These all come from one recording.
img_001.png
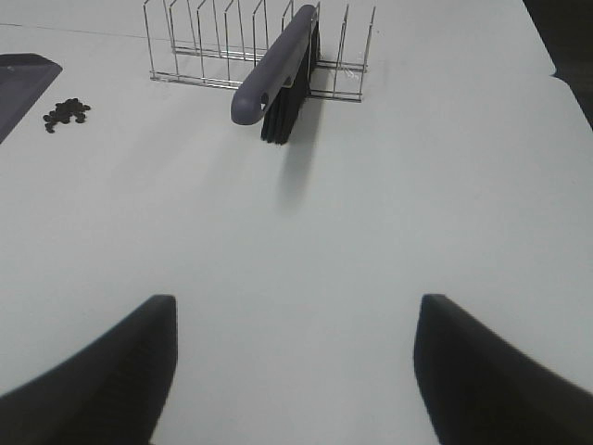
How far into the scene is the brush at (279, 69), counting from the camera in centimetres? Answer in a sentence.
The brush at (279, 69) has a depth from the camera of 46.0 cm.
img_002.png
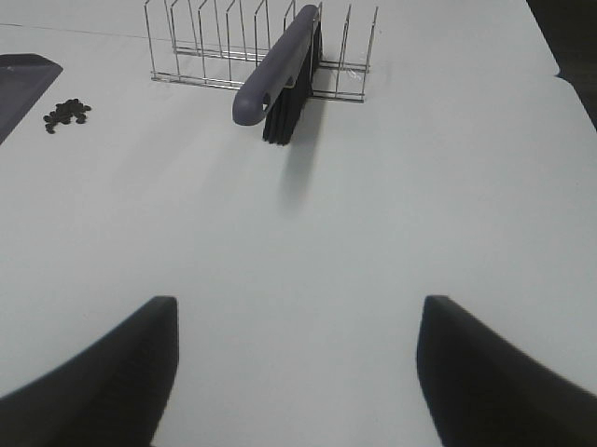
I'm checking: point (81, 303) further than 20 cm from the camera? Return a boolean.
True
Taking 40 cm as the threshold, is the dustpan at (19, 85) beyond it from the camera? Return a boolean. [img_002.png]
True
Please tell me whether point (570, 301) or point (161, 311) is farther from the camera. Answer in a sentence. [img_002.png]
Between point (161, 311) and point (570, 301), the one that lies farther from the camera is point (570, 301).
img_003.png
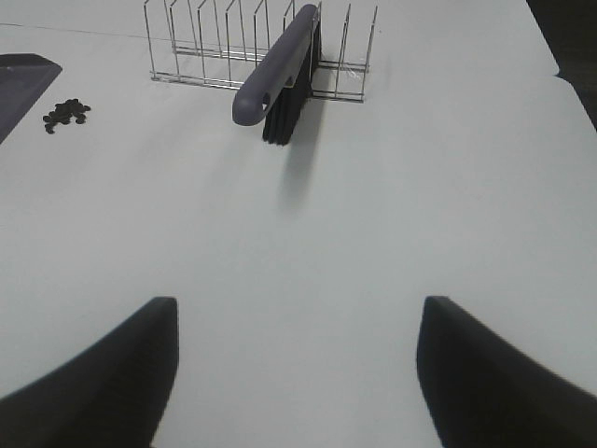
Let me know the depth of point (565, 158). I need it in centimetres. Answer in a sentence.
Point (565, 158) is at a depth of 56.0 cm.
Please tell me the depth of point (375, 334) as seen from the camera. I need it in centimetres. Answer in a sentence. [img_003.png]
The estimated depth of point (375, 334) from the camera is 39.3 cm.
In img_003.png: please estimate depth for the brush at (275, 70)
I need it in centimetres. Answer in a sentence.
The z-distance from the camera to the brush at (275, 70) is 44.6 cm.
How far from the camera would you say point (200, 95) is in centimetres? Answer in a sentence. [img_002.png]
From the lens, point (200, 95) is about 63.0 cm away.
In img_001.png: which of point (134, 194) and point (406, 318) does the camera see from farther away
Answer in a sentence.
Checking point (134, 194) against point (406, 318), the farther from the camera turns out to be point (134, 194).
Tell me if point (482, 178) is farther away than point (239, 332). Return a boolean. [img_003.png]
True
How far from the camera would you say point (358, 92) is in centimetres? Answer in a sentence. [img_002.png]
The estimated depth of point (358, 92) from the camera is 64.7 cm.
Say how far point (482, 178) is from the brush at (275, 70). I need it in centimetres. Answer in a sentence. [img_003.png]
Measured in 3D, the distance from point (482, 178) to the brush at (275, 70) is 26.4 cm.
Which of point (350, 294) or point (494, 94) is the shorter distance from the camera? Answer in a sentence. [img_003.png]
Measured from the camera, the closer of point (350, 294) and point (494, 94) is point (350, 294).
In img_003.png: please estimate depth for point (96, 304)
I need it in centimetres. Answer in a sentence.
The distance between the lens and point (96, 304) is 40.3 cm.
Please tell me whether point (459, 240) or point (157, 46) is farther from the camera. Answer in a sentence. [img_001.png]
Between point (459, 240) and point (157, 46), the greater distance from the camera belongs to point (157, 46).
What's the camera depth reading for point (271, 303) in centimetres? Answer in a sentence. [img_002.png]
The z-distance from the camera to point (271, 303) is 40.9 cm.
